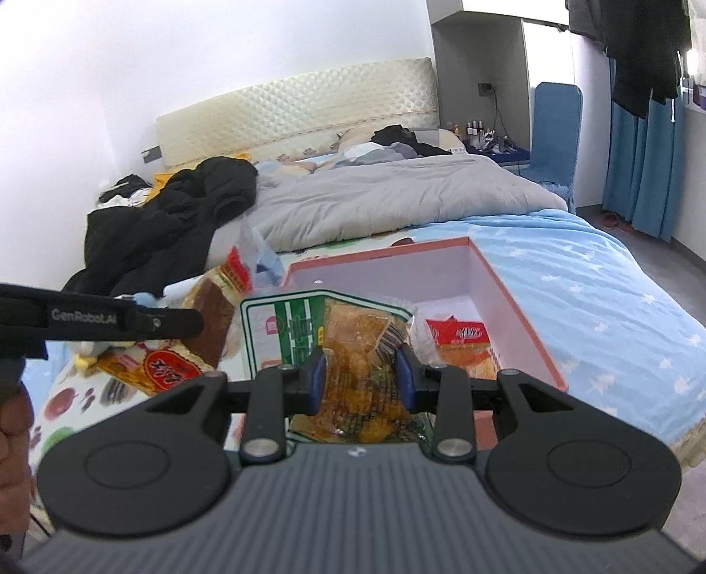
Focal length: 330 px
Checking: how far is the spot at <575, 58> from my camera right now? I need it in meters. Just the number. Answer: 1.266
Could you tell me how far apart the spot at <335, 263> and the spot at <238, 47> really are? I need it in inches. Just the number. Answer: 75.8
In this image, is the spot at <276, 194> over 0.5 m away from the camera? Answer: Yes.
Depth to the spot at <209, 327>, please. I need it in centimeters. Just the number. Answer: 21.9
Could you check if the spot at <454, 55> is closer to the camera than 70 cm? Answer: No.
